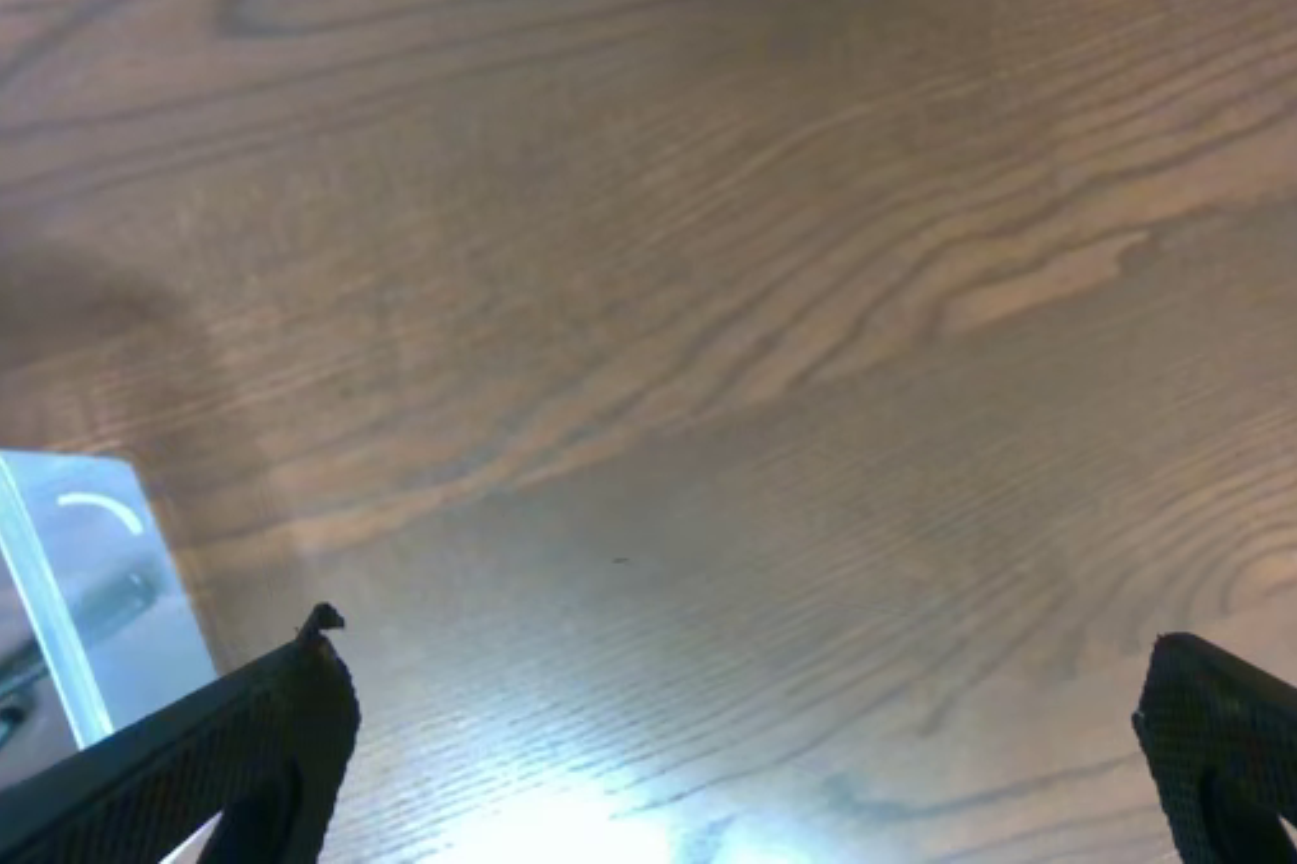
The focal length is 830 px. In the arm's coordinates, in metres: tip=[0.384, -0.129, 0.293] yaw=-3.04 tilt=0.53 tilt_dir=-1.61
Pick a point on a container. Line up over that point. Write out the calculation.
Container: at (70, 648)
Going straight down, the gripper lands at: (690, 536)
Error right in the image ≈ -0.217 m
Error up in the image ≈ -0.032 m
Image right, in the arm's axes = (cos(yaw), sin(yaw)) = (cos(-3.04), sin(-3.04)) = (-0.995, -0.101)
Image up, in the arm's axes = (-sin(yaw), cos(yaw)) = (0.101, -0.995)
Move = error right × image right + error up × image up = -0.217 × (-0.995, -0.101) + (-0.032) × (0.101, -0.995) = (0.213, 0.054) m
New position = tip + move = (0.384, -0.129) + (0.213, 0.054) = (0.597, -0.075) m
Distance to move = √(0.213² + 0.054²) = 0.220 m
Already lined up (within 0.02 m)? 0.220 ≥ 0.02, so no
